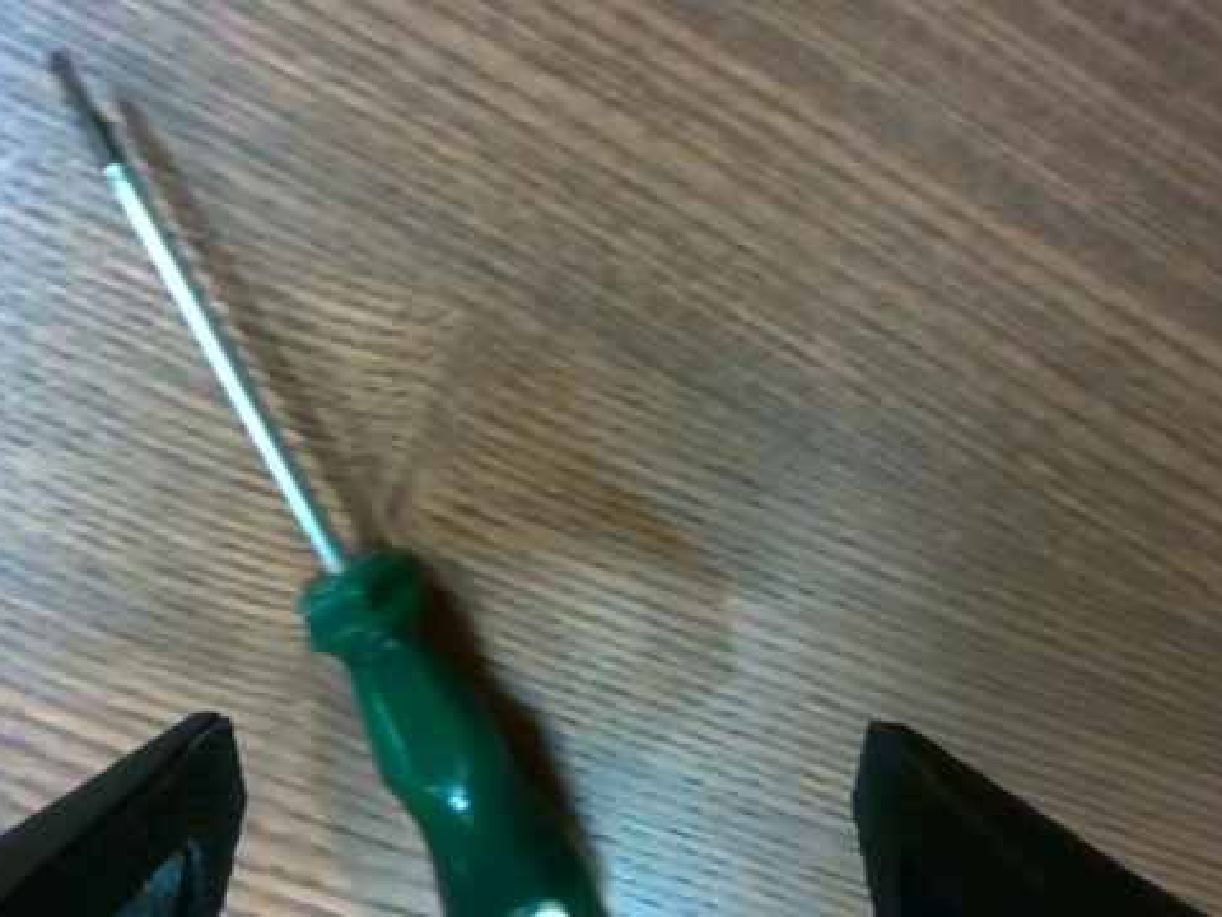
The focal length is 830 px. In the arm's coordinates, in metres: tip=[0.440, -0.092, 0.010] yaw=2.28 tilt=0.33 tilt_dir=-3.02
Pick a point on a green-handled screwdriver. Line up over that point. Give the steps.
Green-handled screwdriver: at (507, 857)
Where the gripper would land: (518, 682)
Offset right in the image ≈ -0.004 m
Offset up in the image ≈ -0.018 m
Image right, in the arm's axes = (cos(yaw), sin(yaw)) = (cos(2.28), sin(2.28)) = (-0.651, 0.759)
Image up, in the arm's axes = (-sin(yaw), cos(yaw)) = (-0.759, -0.651)
Move = offset right * image right + offset up * image up = -0.004 * (-0.651, 0.759) + (-0.018) * (-0.759, -0.651) = (0.016, 0.009) m
Target = tip + move = (0.440, -0.092) + (0.016, 0.009) = (0.456, -0.083) m
Length of the move = sqrt(0.016^2 + 0.009^2) = 0.018 m
Already lined up (within 0.02 m)? 0.018 < 0.02, so yes
